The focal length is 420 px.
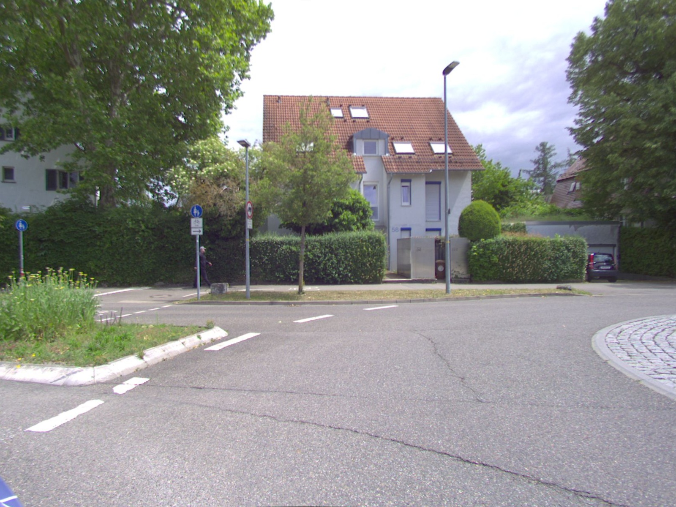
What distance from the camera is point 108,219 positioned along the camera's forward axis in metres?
17.6

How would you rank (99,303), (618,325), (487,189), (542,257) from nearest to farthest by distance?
(99,303), (618,325), (542,257), (487,189)

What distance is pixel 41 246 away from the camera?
56.1 ft

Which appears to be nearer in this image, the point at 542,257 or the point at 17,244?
the point at 17,244

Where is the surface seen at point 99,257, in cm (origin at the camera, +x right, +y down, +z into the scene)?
(-1032, 18, 1756)

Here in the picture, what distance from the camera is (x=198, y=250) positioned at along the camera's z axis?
17.4 metres

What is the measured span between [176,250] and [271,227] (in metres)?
6.85

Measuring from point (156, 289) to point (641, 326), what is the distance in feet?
54.5

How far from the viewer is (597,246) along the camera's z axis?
27.0 m

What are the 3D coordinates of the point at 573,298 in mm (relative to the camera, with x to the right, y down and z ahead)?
(8662, 1613, 16207)

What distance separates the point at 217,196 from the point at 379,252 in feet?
25.0

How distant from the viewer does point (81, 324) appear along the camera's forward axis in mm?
7471

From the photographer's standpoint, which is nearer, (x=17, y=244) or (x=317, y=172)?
(x=317, y=172)

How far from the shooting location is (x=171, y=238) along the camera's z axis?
59.3 feet

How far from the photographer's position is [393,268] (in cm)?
2434

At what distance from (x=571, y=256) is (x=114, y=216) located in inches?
832

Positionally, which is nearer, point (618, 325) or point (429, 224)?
point (618, 325)

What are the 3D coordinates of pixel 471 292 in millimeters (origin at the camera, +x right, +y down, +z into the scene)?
(5189, 1483, 16908)

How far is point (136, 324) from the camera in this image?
9403 millimetres

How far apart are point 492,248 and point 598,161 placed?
9.90 meters

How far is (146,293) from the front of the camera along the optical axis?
52.9 feet

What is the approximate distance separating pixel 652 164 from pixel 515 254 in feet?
32.0

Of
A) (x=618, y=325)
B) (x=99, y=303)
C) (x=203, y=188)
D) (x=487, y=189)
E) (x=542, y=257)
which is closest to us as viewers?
(x=99, y=303)
